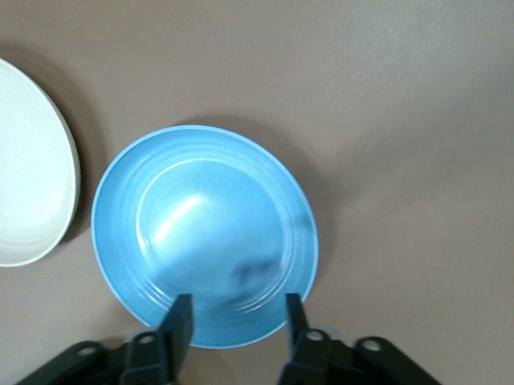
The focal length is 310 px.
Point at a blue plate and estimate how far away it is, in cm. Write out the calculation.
Location: (201, 214)
Opposite edges: (98, 188), (312, 282)
Size in pixels = sqrt((312 - 98)**2 + (282 - 188)**2) = 234 px
True size ~ 19.6 cm
Distance from the camera = focal length * true size / size in pixels = 310 * 19.6 / 234 = 26.0 cm
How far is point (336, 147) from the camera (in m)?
0.248
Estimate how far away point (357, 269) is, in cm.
26.6
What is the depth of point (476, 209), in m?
0.239
